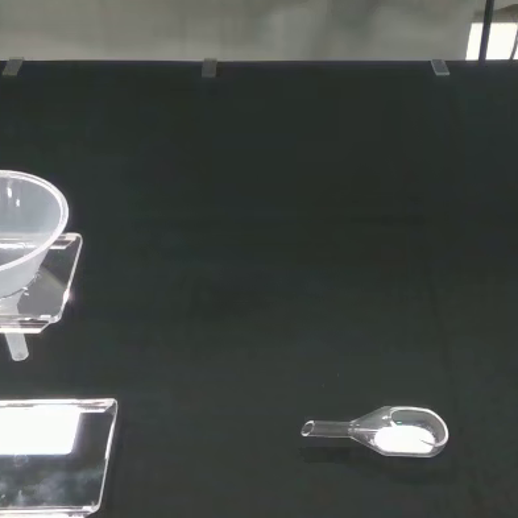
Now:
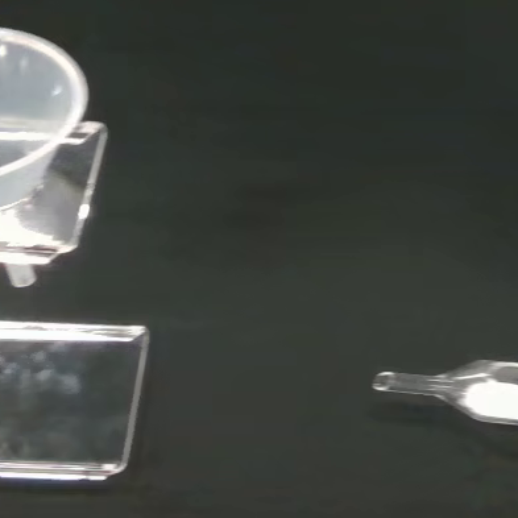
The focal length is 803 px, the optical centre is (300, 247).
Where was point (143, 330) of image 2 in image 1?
[113, 402]
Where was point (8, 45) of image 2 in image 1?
[14, 181]
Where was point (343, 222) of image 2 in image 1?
[277, 309]
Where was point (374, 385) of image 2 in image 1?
[302, 432]
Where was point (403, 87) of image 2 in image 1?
[327, 201]
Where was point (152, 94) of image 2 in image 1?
[120, 216]
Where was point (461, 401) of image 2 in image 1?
[371, 441]
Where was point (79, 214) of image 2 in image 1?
[63, 297]
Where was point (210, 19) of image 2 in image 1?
[168, 154]
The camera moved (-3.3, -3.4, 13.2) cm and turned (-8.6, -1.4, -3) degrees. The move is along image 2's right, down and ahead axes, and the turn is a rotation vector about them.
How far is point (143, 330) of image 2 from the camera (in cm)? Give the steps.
Match in image 1: (113, 402)
Lens distortion: small
With the camera's turn undone = (113, 402) rotated by (8.6, 1.4, 3) degrees = (132, 270)
Disparity in y = 270 - 330 = -60 px
Pixels from centre = 270 - 247 = 23 px
Depth = (focal length × move down - pixels from centre × move ahead) / disparity = (803 × (-3.4) - 23 × 13.2) / (-60) = (-2730.2 - 303.6) / (-60) = -3033.8 / (-60) = 50.6 cm
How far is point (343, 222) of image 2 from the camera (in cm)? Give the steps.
Match in image 1: (277, 309)
Lens distortion: small
With the camera's turn undone = (277, 309) rotated by (8.6, 1.4, 3) degrees = (297, 188)
Disparity in x = 297 - 343 = -46 px
Pixels from centre = 297 - 300 = -3 px
Depth = (focal length × move right - pixels from centre × move ahead) / disparity = (803 × (-3.3) - (-3) × 13.2) / (-46) = (-2649.9 - (-39.6)) / (-46) = -2610.3 / (-46) = 56.7 cm
